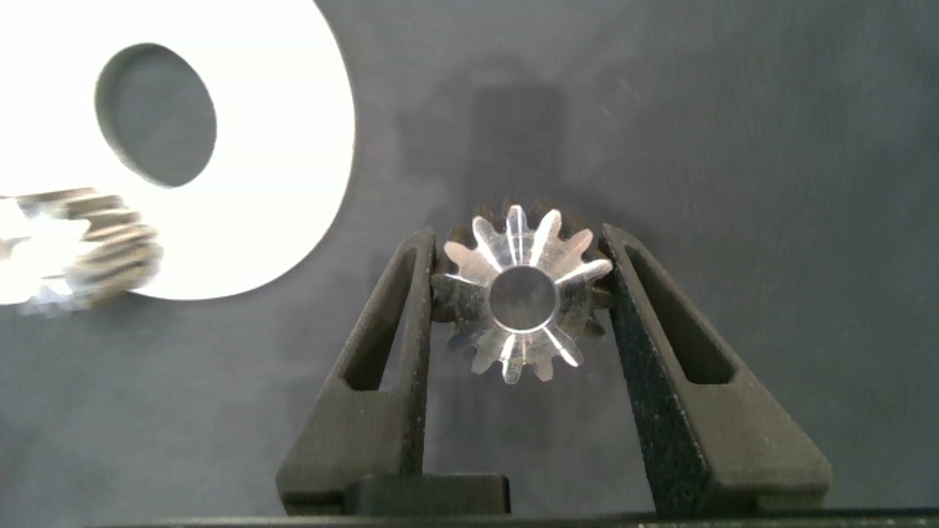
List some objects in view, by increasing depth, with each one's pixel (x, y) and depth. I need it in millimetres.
metal spur gear: [473, 302], 106 mm
white ring: [276, 178], 174 mm

